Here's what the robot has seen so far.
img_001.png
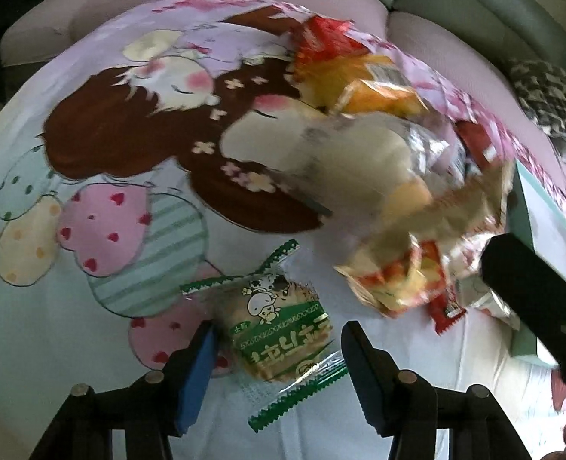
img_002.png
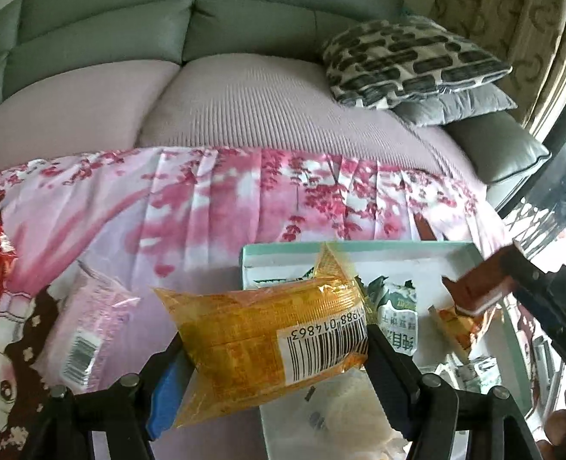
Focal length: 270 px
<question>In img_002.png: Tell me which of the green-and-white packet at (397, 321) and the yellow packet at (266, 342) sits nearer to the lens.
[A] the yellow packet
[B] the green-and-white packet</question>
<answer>[A]</answer>
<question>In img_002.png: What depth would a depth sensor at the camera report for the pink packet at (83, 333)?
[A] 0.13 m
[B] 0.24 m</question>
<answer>[A]</answer>
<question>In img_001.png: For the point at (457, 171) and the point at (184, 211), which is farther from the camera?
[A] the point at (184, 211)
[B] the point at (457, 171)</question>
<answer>[B]</answer>
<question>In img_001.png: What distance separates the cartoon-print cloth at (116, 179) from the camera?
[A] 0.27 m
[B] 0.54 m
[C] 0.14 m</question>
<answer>[C]</answer>
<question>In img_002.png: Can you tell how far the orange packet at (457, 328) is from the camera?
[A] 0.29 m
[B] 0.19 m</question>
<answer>[B]</answer>
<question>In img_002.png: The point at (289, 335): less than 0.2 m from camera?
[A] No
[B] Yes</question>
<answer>[B]</answer>
